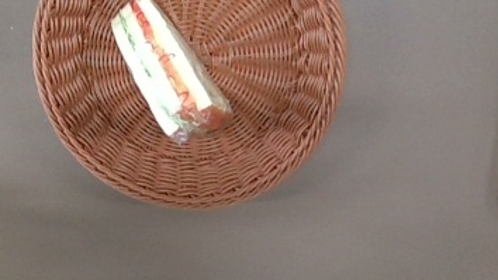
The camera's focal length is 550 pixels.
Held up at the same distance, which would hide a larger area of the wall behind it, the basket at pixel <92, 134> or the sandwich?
the basket
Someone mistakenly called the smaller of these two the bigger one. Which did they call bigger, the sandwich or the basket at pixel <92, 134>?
the sandwich
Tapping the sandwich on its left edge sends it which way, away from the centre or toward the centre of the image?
toward the centre
